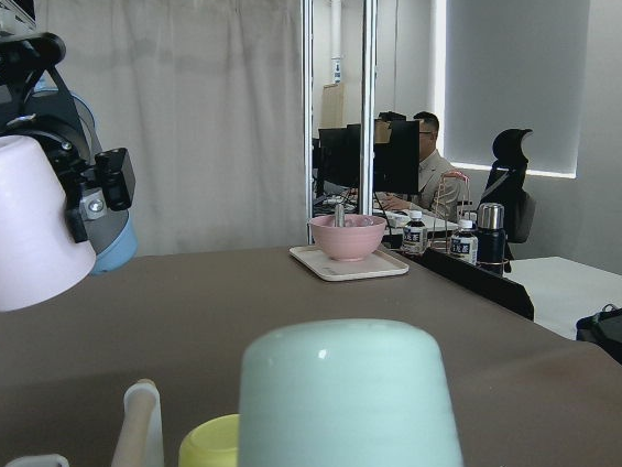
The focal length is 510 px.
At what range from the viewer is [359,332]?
12.4 centimetres

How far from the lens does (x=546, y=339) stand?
2.628 feet

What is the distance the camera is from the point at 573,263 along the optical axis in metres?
1.65

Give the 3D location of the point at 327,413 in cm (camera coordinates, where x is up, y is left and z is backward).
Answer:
(-4.0, -0.4, -11.3)

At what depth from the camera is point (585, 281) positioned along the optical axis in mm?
1451

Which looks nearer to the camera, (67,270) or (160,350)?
(67,270)

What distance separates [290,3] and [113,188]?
1762 mm

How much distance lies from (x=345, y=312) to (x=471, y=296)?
268mm

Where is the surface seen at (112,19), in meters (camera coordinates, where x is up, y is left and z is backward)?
(0.748, 0.692, -1.771)

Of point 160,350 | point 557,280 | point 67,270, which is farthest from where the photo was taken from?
point 557,280

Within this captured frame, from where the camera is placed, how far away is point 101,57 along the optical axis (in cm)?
178.2

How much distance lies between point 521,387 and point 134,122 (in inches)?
63.57

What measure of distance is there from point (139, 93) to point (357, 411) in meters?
1.91

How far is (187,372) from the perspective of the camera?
0.70 metres

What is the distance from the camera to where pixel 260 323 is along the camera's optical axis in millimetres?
878

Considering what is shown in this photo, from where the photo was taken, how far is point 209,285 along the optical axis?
109.8 cm

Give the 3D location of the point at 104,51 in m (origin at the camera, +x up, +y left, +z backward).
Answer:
(0.640, 0.727, -1.781)

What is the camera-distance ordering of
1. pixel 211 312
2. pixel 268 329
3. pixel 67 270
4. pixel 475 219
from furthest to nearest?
pixel 475 219
pixel 211 312
pixel 268 329
pixel 67 270

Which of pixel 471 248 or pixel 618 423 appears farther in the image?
pixel 471 248

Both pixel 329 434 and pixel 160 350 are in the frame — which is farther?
pixel 160 350

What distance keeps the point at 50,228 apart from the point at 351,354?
282 millimetres

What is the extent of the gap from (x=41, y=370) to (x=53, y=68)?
1.531 ft

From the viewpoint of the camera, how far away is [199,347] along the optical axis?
0.78 m
